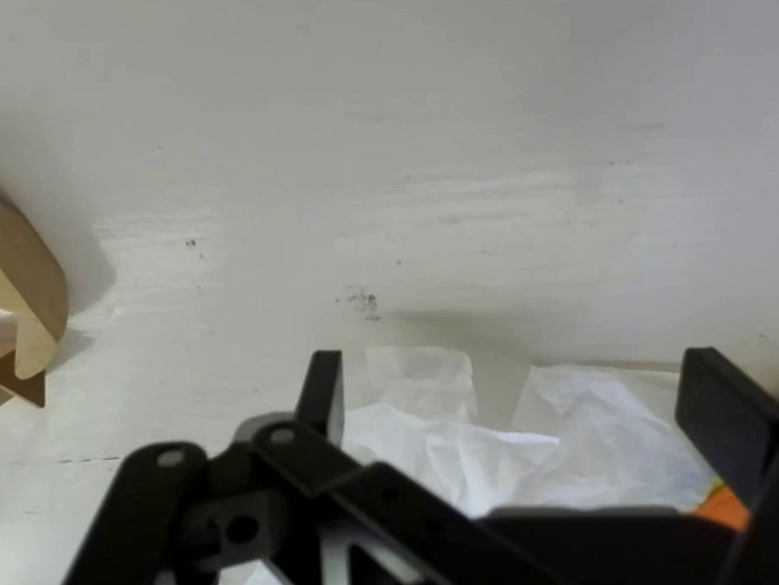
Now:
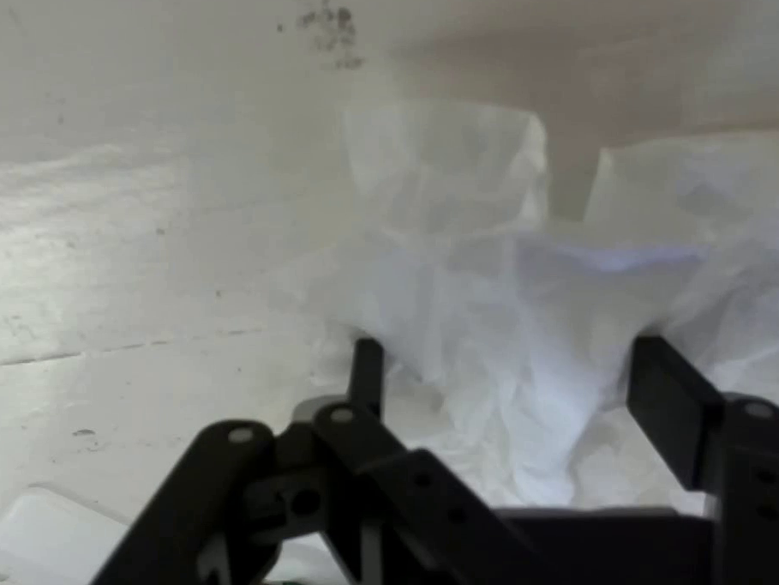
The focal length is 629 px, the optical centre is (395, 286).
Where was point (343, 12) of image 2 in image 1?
[371, 296]
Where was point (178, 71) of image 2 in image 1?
[279, 316]
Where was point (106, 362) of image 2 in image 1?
hidden
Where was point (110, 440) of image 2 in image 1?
hidden
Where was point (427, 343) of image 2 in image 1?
[408, 467]
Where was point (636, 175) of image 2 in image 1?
[533, 383]
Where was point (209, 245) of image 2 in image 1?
[281, 401]
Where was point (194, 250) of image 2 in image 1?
[272, 403]
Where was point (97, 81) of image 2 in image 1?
[233, 318]
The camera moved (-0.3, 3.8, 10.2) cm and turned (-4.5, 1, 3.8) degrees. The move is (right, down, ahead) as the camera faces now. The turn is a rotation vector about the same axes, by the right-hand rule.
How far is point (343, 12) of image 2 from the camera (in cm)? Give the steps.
Match in image 1: (371, 296)
Lens distortion: small
Without the rotation = (371, 296) rotated by (4.5, -1, -3.8) degrees = (359, 249)
Parallax in y = 249 − 12 = 237 px
Pixels from centre = 249 − 286 = -37 px
Depth = (focal length × move down − pixels from centre × move ahead) ÷ parallax = (629 × 3.8 − (-37) × 10.2) ÷ 237 = (2390.2 − (-377.4)) ÷ 237 = 2767.6 ÷ 237 = 11.7 cm
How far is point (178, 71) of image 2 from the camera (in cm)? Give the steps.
Match in image 1: (279, 316)
Lens distortion: small
Without the rotation = (279, 316) rotated by (4.5, -1, -3.8) degrees = (268, 275)
Parallax in y = 275 − 71 = 204 px
Pixels from centre = 275 − 286 = -11 px
Depth = (focal length × move down − pixels from centre × move ahead) ÷ parallax = (629 × 3.8 − (-11) × 10.2) ÷ 204 = (2390.2 − (-112.2)) ÷ 204 = 2502.4 ÷ 204 = 12.3 cm
